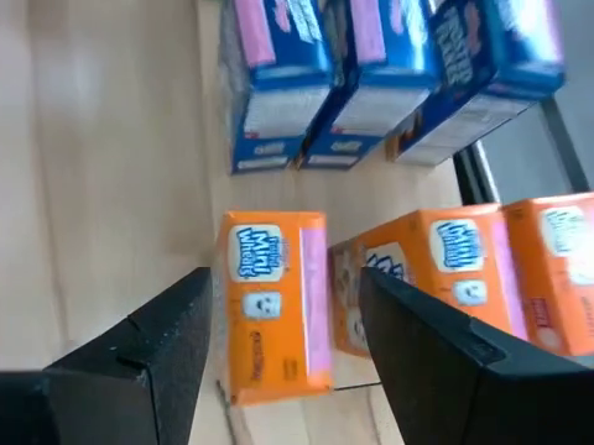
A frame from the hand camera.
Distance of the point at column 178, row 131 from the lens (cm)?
Roughly 33.3 centimeters from the viewpoint.
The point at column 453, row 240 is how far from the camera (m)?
Its depth is about 0.179 meters.
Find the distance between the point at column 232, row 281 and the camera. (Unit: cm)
15.4 centimeters from the camera.
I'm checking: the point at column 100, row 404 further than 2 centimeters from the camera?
Yep.
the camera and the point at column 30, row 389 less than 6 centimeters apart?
Yep.
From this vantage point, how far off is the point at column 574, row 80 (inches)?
64.3 inches or so.
